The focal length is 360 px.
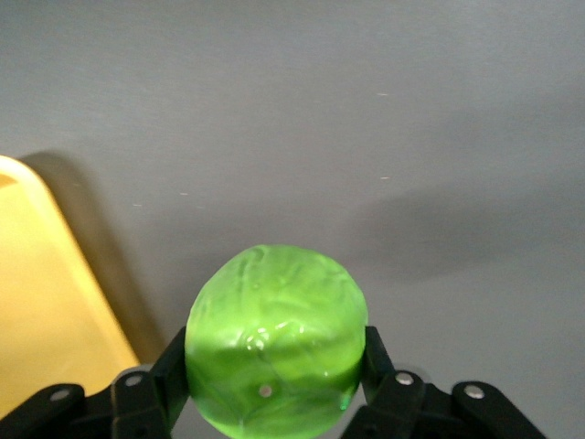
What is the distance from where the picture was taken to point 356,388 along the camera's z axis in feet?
0.434

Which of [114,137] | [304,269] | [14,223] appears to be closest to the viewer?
[304,269]

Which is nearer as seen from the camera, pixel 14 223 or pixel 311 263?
pixel 311 263

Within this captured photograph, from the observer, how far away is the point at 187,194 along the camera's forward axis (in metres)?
0.289

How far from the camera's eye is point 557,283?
11.73 inches

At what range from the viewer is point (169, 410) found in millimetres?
120

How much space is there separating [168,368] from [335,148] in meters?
0.200

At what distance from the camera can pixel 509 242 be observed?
11.39 inches

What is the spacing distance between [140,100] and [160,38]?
0.047m

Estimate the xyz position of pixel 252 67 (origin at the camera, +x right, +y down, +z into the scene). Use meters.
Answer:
(-0.031, -0.113, 0.259)

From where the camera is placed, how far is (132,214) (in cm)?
29.6

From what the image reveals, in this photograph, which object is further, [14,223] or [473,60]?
[14,223]

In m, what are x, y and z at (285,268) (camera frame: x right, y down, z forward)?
(-0.003, 0.018, 0.135)

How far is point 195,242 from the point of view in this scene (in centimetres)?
30.1

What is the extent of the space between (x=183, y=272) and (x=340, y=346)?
217mm

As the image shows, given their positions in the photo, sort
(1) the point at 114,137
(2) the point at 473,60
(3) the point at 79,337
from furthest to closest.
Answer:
1. (3) the point at 79,337
2. (1) the point at 114,137
3. (2) the point at 473,60

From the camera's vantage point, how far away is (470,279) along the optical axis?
0.300m

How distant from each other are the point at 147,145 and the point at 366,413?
0.844 feet

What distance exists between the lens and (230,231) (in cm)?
29.7

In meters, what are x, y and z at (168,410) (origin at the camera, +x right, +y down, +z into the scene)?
(-0.043, 0.065, 0.120)

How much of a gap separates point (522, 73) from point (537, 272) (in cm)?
16.1

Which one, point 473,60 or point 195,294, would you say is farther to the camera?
point 195,294

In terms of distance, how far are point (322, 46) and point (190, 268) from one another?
20.8 cm
